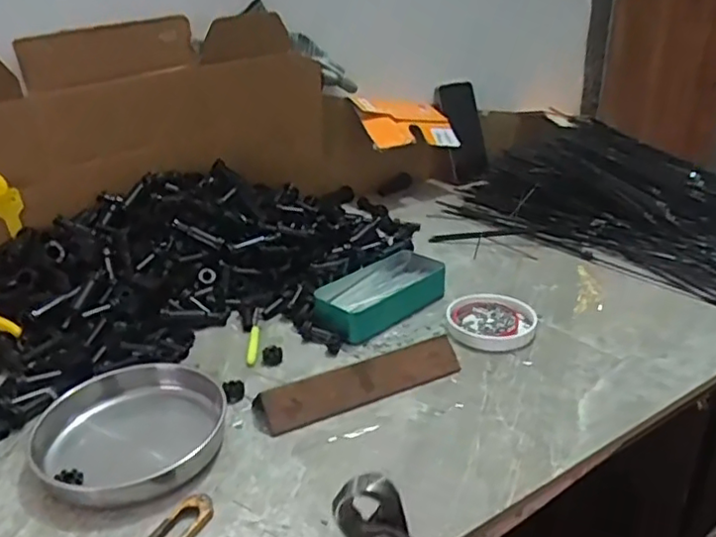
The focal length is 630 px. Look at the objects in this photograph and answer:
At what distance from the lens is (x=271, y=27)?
84.9cm

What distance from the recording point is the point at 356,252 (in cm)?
81.6

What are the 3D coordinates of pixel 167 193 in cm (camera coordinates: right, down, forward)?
(-24.3, -9.6, 81.8)

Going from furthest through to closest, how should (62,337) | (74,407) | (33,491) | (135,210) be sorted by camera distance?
(135,210), (62,337), (74,407), (33,491)

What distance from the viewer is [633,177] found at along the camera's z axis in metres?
0.960

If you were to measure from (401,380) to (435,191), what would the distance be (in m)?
0.611

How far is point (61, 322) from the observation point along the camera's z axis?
0.639m

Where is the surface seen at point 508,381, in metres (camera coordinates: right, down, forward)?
(0.136, 0.102, 0.568)

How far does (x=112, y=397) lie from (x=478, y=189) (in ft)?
2.247

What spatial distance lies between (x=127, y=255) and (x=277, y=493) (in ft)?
1.260

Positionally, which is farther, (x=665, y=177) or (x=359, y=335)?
(x=665, y=177)

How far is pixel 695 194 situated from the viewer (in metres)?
0.881

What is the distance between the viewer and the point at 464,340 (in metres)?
0.628

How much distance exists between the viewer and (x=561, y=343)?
0.631m

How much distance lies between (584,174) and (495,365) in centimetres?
48.6

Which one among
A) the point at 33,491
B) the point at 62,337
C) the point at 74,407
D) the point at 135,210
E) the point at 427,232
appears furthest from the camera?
the point at 427,232

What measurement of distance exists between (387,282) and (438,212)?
0.307m

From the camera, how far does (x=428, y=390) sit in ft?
1.837

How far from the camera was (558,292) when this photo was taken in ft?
2.411

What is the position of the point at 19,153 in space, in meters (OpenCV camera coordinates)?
(-0.406, -0.138, 0.773)

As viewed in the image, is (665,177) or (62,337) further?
(665,177)

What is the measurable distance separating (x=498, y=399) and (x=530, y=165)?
0.564 meters
